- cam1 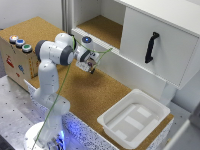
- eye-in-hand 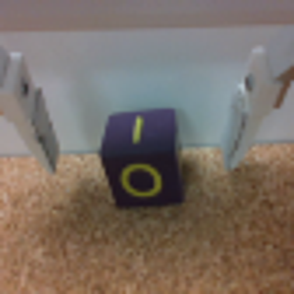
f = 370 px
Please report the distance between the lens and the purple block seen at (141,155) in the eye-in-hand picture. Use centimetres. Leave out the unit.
16.3
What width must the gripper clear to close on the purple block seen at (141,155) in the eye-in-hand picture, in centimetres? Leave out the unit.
3.3
